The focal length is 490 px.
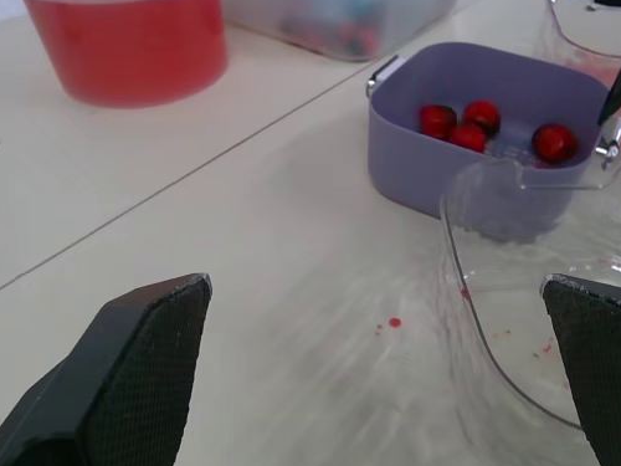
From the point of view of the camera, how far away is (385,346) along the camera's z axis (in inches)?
10.25

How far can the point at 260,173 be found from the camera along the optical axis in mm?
372

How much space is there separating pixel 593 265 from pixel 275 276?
0.198 m

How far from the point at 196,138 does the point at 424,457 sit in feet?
0.992

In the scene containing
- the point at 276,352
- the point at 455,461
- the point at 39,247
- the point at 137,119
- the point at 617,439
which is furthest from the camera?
the point at 137,119

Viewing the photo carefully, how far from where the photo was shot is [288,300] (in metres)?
0.284

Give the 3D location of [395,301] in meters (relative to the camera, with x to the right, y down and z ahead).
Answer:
(0.050, 0.040, 0.282)

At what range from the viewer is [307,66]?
0.497 meters

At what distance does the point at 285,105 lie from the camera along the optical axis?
44.5cm

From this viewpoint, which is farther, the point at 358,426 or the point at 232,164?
the point at 232,164

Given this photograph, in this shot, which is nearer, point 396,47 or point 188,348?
point 188,348

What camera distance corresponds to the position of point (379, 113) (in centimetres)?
33.6

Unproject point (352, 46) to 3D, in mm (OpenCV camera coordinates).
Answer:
(41, -182, 483)

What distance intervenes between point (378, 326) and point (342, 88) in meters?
0.268

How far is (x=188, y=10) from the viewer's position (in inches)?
16.45

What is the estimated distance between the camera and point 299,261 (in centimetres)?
30.6

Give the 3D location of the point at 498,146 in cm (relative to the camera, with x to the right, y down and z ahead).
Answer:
(15.1, -6.9, 38.6)

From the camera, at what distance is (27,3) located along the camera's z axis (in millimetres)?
414

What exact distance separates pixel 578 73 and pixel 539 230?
127mm

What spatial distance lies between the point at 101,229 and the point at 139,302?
0.280 metres

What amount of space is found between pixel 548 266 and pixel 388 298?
0.104 m

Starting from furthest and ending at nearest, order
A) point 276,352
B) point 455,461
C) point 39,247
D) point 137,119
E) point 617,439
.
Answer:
point 137,119, point 39,247, point 276,352, point 455,461, point 617,439
